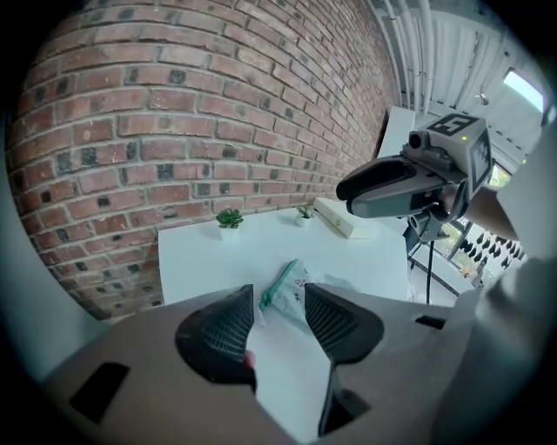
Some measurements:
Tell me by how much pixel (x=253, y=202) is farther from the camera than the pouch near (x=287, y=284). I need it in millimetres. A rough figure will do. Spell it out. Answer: Two hundred sixty millimetres
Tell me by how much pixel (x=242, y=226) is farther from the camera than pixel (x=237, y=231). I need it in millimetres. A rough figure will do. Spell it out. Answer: Ninety millimetres
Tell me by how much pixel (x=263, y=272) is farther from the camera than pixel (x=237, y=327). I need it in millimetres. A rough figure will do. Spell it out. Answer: Two hundred twenty-two millimetres
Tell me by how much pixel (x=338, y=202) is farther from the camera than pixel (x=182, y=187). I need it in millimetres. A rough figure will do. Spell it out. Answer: Four hundred eighty-one millimetres
